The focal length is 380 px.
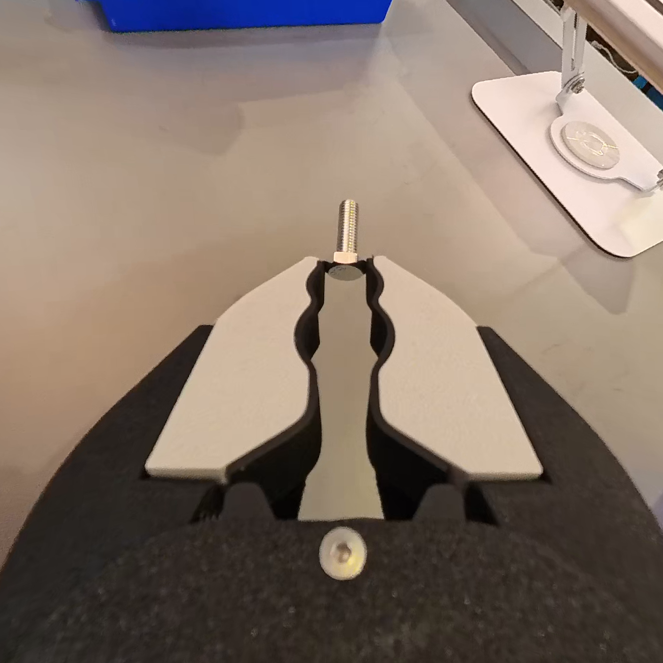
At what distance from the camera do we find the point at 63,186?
0.231 metres

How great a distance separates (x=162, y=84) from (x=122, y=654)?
1.118 ft

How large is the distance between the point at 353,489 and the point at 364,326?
0.091 meters

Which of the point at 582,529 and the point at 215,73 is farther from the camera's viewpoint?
the point at 215,73

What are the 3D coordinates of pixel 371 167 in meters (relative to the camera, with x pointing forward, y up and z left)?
(0.290, 0.134, -0.033)

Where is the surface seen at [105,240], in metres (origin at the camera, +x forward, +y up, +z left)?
(0.225, 0.056, 0.133)

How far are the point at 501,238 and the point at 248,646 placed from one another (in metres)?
0.304

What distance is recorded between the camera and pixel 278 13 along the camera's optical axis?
320 mm

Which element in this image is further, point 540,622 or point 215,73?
point 215,73

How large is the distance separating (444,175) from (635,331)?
191 millimetres

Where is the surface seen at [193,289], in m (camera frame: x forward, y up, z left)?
(0.225, 0.027, 0.080)

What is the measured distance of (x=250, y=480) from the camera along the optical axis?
2.71 inches

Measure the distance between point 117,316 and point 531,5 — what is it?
64.1cm

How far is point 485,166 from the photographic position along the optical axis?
317mm

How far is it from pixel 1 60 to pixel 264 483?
36.0 cm

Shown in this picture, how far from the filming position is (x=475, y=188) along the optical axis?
12.01 inches

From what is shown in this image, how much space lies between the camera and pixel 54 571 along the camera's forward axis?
5.6 cm

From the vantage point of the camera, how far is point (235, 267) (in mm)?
235

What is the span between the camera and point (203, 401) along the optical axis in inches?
3.06

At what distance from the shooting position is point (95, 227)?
0.744ft
